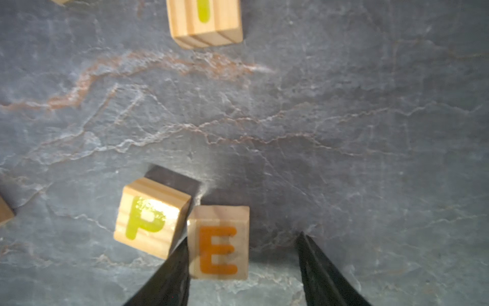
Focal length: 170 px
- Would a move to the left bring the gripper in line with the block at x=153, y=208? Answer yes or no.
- yes
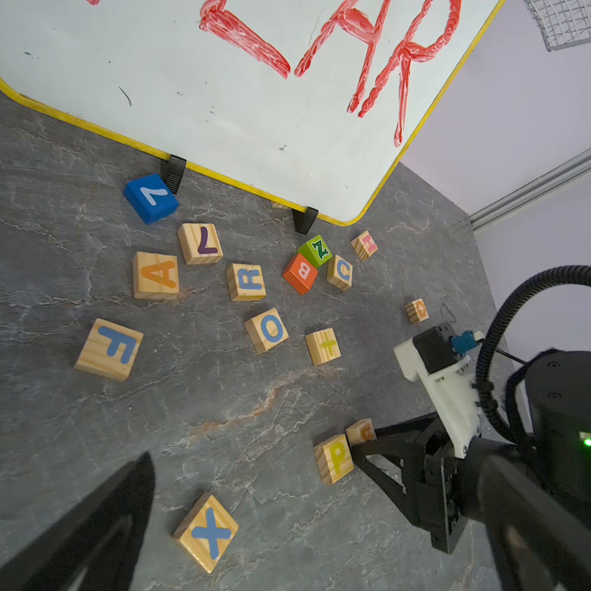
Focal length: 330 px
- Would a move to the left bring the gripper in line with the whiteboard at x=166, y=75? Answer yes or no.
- yes
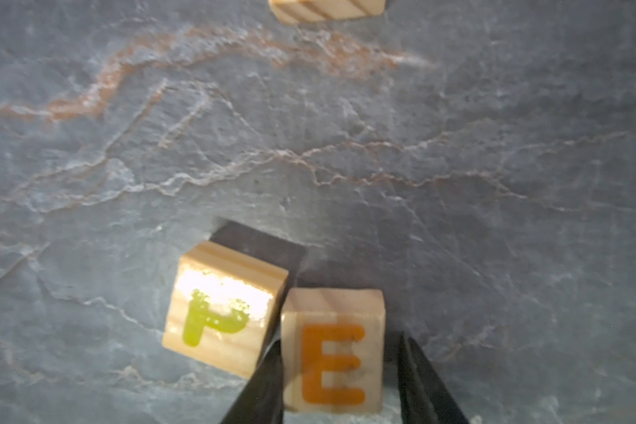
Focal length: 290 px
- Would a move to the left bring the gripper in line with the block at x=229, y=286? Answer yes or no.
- yes
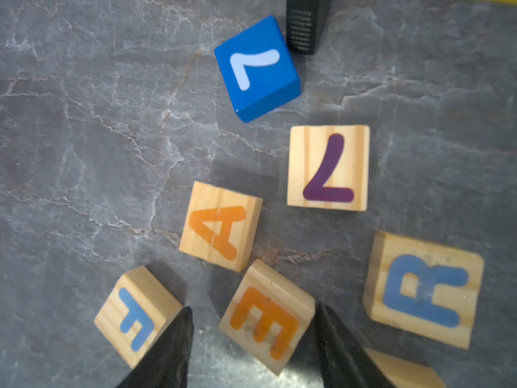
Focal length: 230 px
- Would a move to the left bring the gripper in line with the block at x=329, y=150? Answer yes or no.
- no
